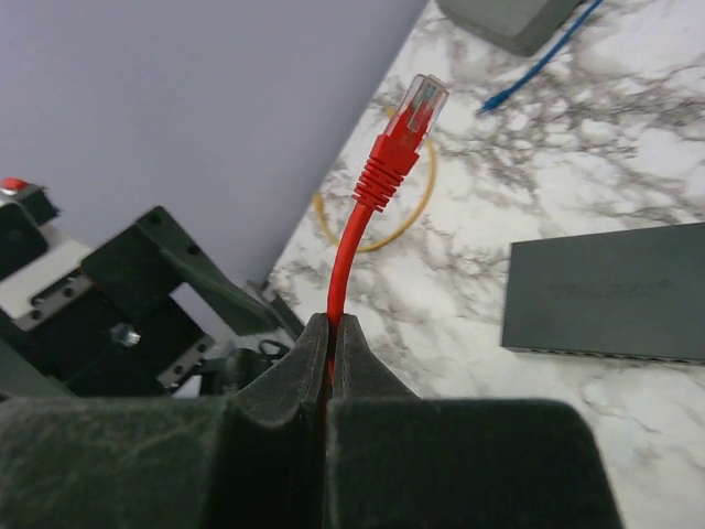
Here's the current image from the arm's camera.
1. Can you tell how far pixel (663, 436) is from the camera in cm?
30.0cm.
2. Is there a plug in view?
Yes.
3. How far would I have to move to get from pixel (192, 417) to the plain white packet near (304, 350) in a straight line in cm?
Plain white packet not visible.
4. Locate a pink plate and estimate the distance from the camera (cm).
Not in frame.
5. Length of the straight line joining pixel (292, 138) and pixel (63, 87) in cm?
31.7cm.
